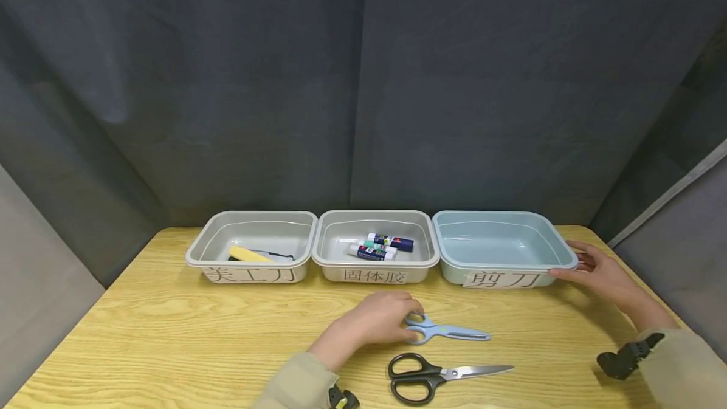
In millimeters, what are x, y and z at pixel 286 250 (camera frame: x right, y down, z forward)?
(-163, 106, 621)

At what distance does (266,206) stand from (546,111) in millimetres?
556

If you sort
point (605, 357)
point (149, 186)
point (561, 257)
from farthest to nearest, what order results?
point (149, 186), point (561, 257), point (605, 357)

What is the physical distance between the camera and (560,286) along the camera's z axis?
54.9 centimetres

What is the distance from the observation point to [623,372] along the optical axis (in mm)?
377

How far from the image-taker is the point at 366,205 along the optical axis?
632 millimetres

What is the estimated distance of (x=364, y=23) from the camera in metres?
0.382

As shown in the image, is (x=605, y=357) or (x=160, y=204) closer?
(x=605, y=357)

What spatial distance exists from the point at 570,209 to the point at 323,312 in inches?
22.14

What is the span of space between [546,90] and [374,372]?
1.747 feet

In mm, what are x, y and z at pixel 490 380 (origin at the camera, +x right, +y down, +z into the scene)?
(172, 267, 413)

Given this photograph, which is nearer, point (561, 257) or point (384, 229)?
point (561, 257)

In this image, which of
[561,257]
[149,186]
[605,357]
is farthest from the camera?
[149,186]

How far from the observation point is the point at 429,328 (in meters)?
0.469

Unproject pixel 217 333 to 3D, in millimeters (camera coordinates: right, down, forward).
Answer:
(-240, 236, 484)

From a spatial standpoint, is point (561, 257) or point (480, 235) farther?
point (480, 235)

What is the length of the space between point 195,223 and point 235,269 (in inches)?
10.75

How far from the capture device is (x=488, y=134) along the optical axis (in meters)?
0.517

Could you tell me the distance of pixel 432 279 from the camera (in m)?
0.564

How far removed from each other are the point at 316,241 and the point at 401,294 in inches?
7.25

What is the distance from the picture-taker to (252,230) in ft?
2.304

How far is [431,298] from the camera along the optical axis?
524 mm

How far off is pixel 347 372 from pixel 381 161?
15.05 inches
